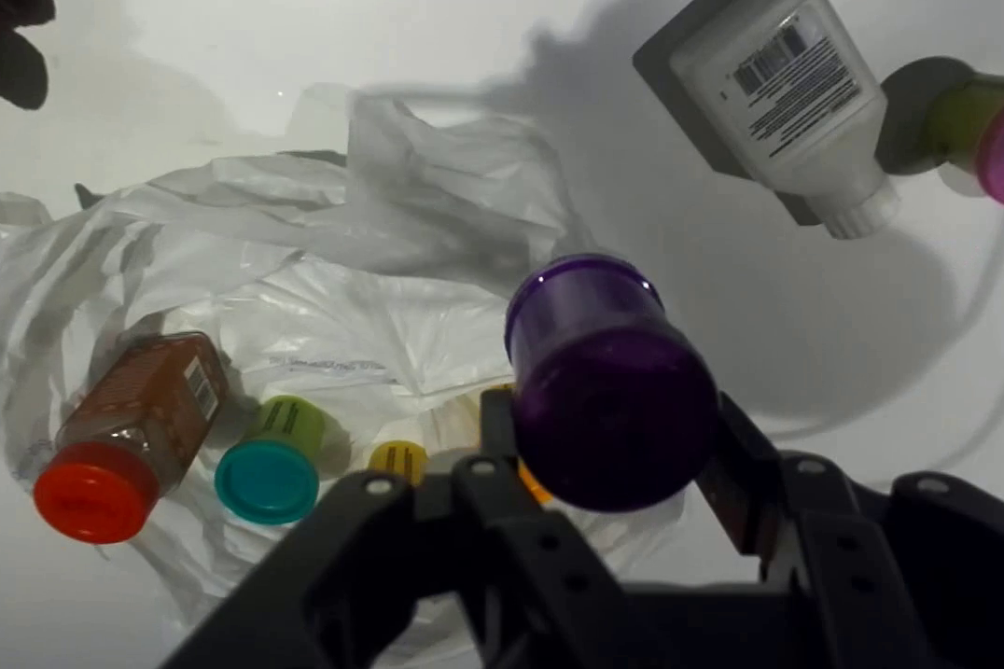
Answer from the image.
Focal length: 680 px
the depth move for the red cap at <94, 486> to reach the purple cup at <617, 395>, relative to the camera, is closer
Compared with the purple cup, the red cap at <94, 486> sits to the left in the photo.
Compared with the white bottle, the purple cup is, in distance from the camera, closer.
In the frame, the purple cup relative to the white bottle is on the left.
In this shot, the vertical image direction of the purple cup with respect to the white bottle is down.
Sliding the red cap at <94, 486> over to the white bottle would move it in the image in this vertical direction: up.
